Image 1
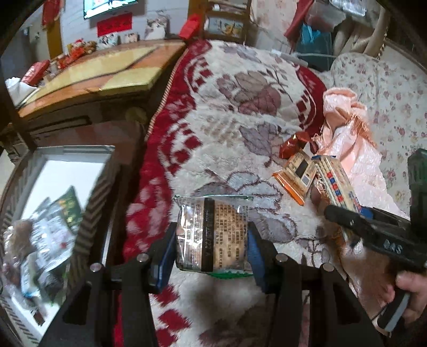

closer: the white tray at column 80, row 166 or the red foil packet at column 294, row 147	white tray
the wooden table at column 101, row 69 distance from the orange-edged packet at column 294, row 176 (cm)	82.1
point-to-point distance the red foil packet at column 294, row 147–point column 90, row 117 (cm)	65.7
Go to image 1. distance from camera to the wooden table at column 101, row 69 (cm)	46.7
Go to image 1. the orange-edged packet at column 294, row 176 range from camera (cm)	23.6
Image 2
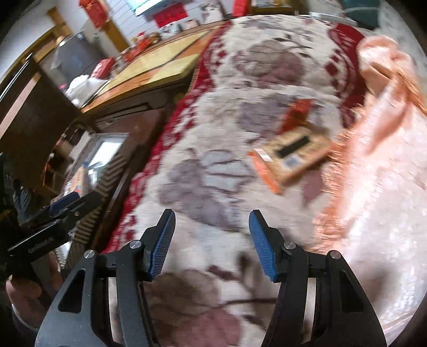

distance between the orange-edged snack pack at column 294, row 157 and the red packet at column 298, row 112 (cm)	6.4
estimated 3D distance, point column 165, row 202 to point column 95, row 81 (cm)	154.7
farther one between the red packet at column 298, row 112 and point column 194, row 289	red packet at column 298, row 112
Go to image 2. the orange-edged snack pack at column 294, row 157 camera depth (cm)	18.9
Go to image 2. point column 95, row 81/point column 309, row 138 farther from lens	point column 95, row 81
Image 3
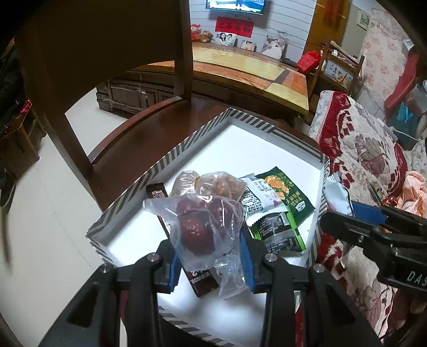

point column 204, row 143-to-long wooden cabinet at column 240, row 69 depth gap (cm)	31.4
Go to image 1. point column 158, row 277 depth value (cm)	6.7
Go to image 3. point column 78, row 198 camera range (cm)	64.5
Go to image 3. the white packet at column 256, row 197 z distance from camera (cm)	18.6
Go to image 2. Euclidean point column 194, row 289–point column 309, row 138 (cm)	24.5
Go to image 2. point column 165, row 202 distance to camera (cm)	22.2
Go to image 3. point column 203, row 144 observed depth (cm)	27.5
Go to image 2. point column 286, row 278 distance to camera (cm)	5.5
